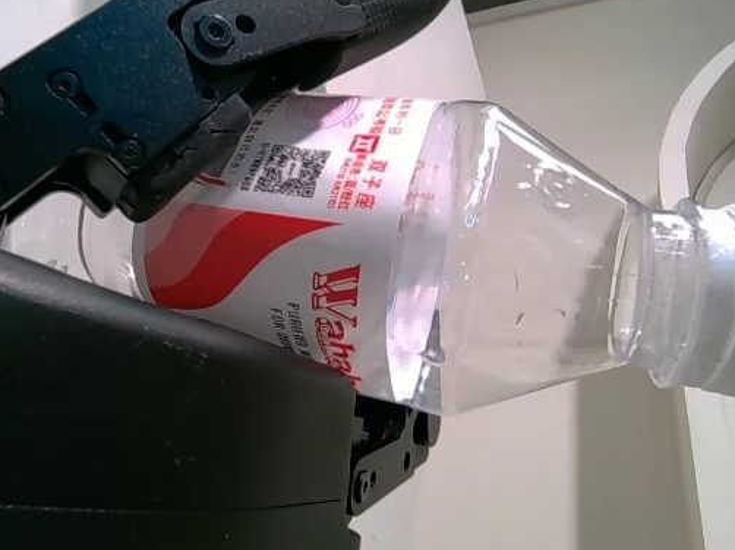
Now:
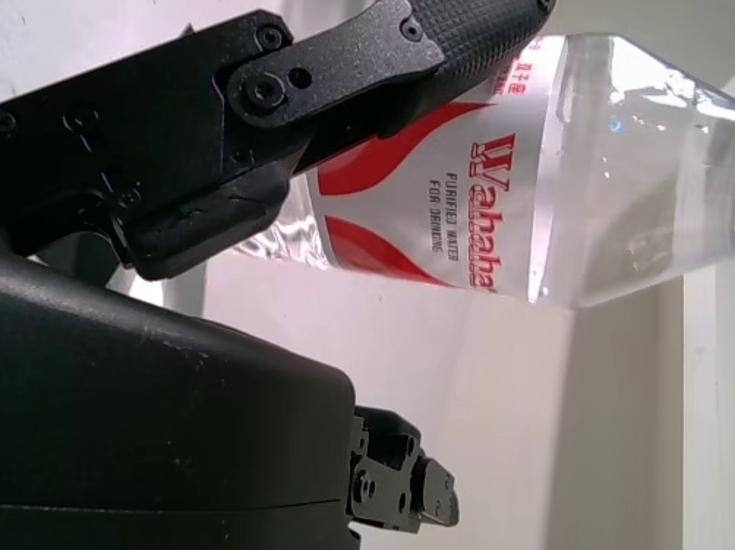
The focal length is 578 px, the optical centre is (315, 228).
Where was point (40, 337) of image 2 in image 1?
on the gripper
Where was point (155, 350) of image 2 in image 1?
on the gripper
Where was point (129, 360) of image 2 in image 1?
on the gripper
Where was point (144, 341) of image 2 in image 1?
on the gripper
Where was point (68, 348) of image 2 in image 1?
on the gripper
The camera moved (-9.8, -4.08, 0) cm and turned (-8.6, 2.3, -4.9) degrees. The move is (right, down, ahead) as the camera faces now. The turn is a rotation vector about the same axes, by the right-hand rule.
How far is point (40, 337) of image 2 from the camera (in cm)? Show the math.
In image 1: it moves with the camera, so can't triangulate
Estimated depth ≈ 5.3 cm
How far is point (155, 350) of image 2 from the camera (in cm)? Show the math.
In image 1: it moves with the camera, so can't triangulate
Estimated depth ≈ 6.2 cm
